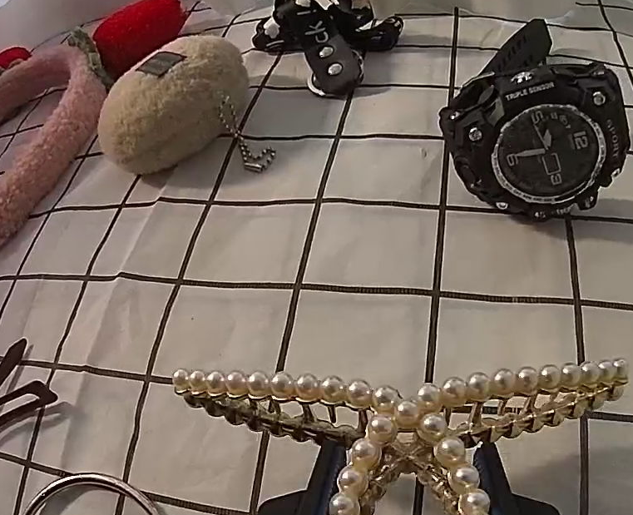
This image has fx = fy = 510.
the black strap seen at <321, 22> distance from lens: 9.7 inches
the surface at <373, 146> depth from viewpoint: 8.5 inches
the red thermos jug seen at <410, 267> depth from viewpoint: Not visible
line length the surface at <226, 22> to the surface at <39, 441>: 10.7 inches
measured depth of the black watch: 6.0 inches
